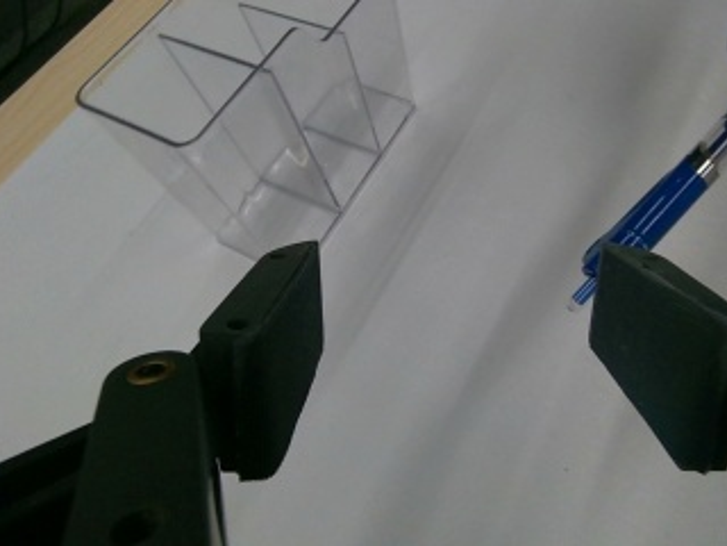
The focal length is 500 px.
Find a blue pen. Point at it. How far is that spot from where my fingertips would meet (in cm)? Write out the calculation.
Where the fingertips would meet: at (469, 305), depth ≈ 11.4 cm
Blue pen: at (655, 212), depth ≈ 14.9 cm
Forward = object depth - fingertip depth = 14.9 - 11.4 = 3.5 cm
Right of the fingertips ≈ 5.9 cm
Down from the fingertips ≈ -2.6 cm
Total distance = sqrt(forward^2 + right^2 + down^2) = sqrt(3.5^2 + 5.9^2 + (-2.6)^2) = 7.3 cm
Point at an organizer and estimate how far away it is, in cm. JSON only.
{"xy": [251, 96], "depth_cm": 17.2}
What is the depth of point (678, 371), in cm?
8.1
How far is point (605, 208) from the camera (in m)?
0.244
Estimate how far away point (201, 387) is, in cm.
6.9
